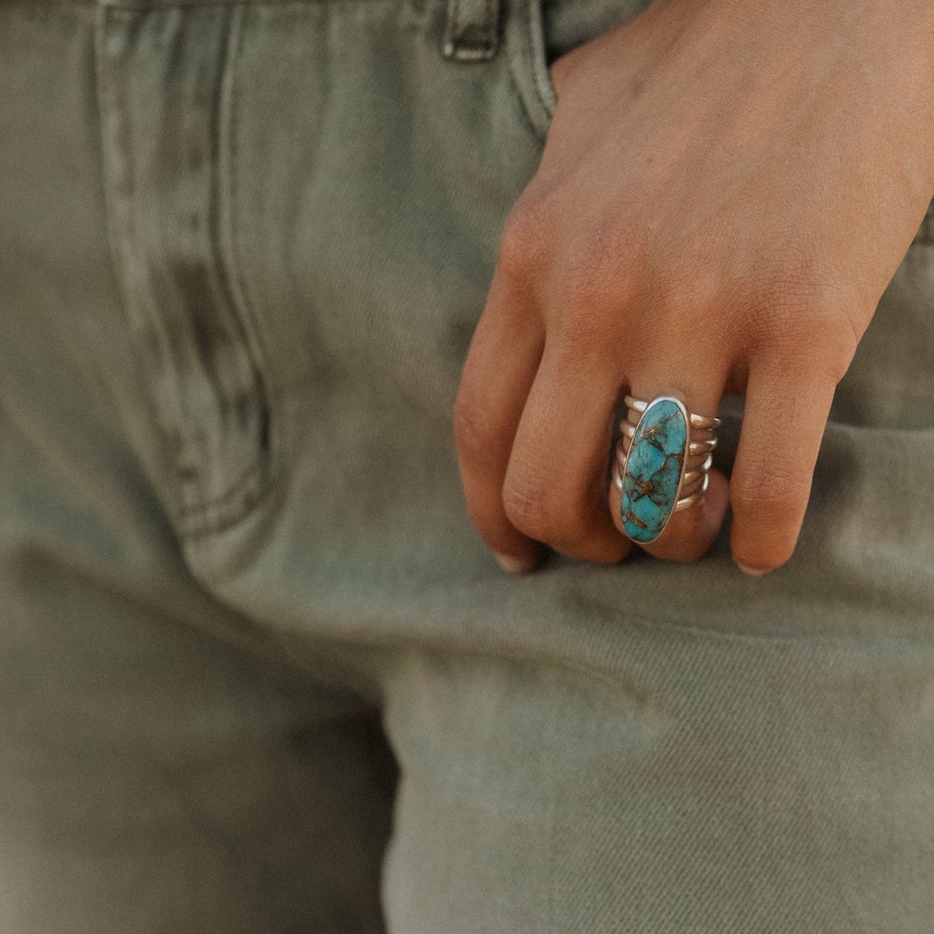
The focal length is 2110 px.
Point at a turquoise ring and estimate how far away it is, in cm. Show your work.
Pixel: (661, 463)
Endpoints: (641, 545), (676, 395)
Span in the image = √((676 − 641)² + (545 − 395)²) = 154 px
Actual span ≈ 3.1 cm
Depth = focal length × actual span ÷ span in the image = 2110 × 3.1 ÷ 154 = 42.5 cm
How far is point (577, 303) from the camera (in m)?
0.416
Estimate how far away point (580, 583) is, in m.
0.464
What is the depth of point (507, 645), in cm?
46.9
